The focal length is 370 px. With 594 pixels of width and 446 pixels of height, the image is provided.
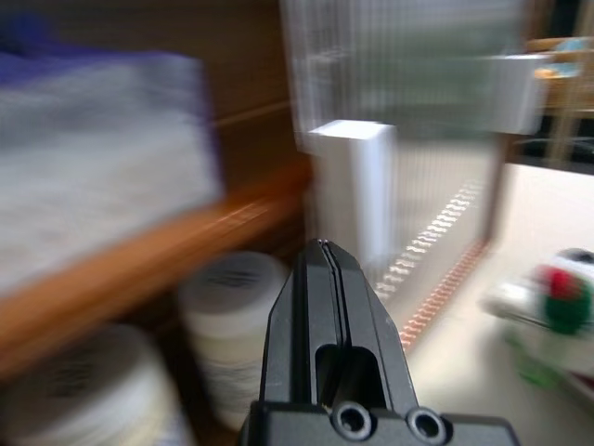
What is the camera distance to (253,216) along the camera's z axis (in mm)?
134

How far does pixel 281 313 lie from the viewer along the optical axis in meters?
0.077

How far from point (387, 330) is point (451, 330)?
24.8 cm

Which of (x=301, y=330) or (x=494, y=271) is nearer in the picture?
(x=301, y=330)

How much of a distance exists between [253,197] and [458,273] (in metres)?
0.254

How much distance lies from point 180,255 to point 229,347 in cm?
6.7

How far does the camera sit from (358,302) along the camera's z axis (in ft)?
0.257

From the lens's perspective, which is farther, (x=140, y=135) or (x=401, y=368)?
(x=140, y=135)

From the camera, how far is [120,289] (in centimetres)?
10.7

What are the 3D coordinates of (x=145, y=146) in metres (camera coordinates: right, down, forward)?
(-0.049, -0.026, 0.119)

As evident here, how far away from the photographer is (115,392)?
13.1 centimetres

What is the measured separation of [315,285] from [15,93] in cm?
9.2

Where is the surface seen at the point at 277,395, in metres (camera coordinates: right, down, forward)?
(-0.003, 0.029, 0.062)

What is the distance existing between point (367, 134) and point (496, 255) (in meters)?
0.330

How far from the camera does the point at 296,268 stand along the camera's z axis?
8.7 cm

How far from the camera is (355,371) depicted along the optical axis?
71 millimetres

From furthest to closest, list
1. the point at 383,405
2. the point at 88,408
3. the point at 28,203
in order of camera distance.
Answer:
the point at 88,408 > the point at 28,203 > the point at 383,405

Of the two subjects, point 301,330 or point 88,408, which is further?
point 88,408

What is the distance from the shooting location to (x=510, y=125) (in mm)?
289

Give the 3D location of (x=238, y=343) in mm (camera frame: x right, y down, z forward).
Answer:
(-25, 53, 166)

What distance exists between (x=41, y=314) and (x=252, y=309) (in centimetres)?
8.2

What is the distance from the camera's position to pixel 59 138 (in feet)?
0.337

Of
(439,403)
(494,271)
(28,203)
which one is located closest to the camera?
(28,203)
